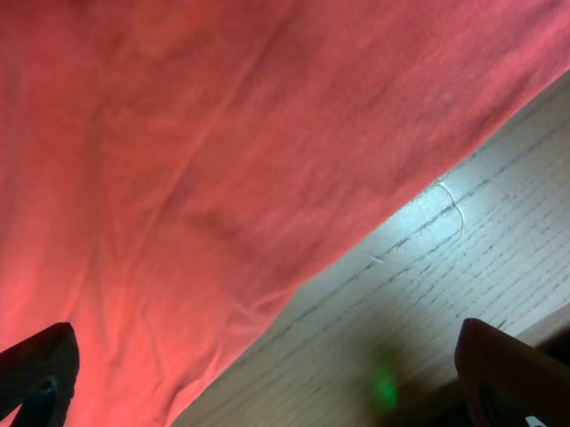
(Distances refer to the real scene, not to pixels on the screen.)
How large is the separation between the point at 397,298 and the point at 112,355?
182 mm

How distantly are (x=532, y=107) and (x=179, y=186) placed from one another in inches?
6.22

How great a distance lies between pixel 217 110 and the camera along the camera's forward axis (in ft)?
0.532

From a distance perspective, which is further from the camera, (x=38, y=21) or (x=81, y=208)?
(x=81, y=208)

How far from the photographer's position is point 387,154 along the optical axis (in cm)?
17.5

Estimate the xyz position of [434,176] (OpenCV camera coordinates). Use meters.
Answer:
(0.068, -0.017, 0.180)

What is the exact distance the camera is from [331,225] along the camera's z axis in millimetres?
193

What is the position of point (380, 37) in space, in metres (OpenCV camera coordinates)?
(0.037, -0.068, 0.151)

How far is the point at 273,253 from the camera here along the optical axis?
20.2 cm

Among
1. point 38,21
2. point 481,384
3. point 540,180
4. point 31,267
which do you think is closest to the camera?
point 481,384

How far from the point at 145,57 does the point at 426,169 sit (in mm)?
131

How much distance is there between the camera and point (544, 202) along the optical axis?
0.623 feet

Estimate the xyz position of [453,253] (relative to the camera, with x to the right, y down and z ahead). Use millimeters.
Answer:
(87, 21, 205)

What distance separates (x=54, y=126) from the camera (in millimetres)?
167

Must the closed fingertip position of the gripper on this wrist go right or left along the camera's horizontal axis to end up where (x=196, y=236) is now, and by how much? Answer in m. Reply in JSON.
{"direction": "left", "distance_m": 0.040}

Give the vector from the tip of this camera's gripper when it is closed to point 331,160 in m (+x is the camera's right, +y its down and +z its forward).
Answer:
(0.026, -0.058, 0.081)

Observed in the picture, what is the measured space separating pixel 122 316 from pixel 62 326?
0.148 meters

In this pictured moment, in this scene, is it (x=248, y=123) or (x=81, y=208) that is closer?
(x=248, y=123)

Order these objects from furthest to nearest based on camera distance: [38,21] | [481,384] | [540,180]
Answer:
[540,180] → [38,21] → [481,384]

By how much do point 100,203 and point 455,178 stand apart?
17.1 cm

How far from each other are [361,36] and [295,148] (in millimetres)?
52

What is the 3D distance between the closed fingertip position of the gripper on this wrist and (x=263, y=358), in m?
0.161

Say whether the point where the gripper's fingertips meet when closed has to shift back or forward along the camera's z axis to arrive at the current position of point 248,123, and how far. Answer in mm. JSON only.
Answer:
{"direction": "forward", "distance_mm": 70}

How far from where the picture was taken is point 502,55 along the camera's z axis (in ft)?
0.508

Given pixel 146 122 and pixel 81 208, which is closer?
pixel 146 122

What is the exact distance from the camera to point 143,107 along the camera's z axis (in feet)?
0.531

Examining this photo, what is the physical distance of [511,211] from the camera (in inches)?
7.59
